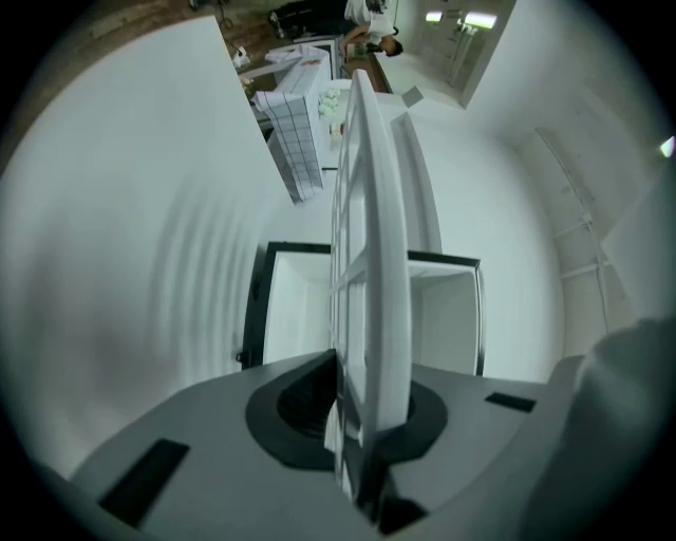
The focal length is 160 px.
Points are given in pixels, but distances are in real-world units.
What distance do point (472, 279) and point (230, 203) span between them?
488mm

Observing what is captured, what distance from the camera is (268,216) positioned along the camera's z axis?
1.153ft

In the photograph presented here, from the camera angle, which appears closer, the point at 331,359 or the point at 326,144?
the point at 331,359

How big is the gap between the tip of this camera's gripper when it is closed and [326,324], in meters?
0.368

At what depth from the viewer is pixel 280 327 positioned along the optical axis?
31.8 centimetres

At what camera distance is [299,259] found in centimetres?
30.6

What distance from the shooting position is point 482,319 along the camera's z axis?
0.863 feet

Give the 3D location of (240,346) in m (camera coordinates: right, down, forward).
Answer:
(-0.189, 0.143, 0.264)

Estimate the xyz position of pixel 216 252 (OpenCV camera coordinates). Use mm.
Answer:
(-182, -30, 202)

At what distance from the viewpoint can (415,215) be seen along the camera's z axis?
100.5 centimetres

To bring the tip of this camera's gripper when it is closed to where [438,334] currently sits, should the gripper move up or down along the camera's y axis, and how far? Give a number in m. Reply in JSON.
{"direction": "down", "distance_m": 0.116}

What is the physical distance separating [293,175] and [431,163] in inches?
39.80

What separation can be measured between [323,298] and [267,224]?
26.0 centimetres

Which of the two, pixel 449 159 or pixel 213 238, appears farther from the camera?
pixel 449 159

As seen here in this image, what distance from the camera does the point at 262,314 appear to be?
10.68 inches

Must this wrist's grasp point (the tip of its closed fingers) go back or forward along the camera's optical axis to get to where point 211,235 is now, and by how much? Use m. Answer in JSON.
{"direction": "forward", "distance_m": 0.080}

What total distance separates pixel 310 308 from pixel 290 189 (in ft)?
2.737

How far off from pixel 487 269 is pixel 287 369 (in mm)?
1212

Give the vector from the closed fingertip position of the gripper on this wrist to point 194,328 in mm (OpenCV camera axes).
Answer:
(-199, 21, 54)

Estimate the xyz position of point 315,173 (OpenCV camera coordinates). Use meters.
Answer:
(-0.137, -0.582, 0.852)

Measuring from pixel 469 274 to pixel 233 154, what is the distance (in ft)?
1.668

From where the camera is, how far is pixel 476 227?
2.808 feet

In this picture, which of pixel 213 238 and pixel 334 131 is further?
pixel 334 131

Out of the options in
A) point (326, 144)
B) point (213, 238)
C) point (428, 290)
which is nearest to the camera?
point (213, 238)

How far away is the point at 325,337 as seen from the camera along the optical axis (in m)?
0.454

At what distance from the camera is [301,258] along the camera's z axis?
30.2 cm

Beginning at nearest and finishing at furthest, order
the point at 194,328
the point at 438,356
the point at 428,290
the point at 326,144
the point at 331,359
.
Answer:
the point at 331,359 → the point at 194,328 → the point at 438,356 → the point at 428,290 → the point at 326,144
